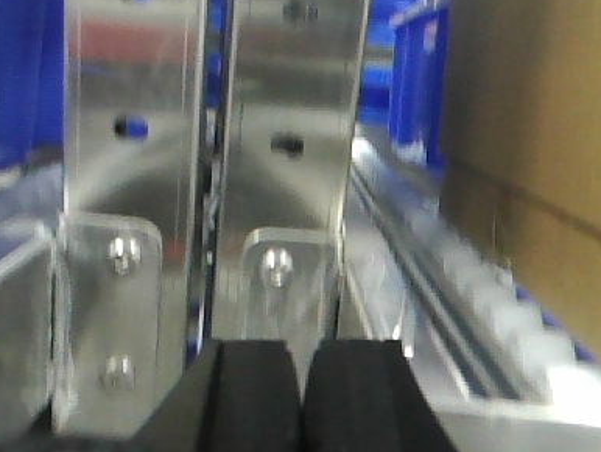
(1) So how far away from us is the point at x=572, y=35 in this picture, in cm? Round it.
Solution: Close to 30cm.
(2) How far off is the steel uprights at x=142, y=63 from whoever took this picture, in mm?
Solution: Roughly 275mm from the viewpoint.
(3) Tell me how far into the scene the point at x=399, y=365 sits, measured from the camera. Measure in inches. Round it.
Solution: Somewhere near 4in.
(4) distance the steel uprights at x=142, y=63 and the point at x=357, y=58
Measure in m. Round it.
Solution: 0.08m or so.
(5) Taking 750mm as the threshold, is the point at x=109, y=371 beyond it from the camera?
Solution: No
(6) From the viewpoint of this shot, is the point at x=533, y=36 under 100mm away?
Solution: No
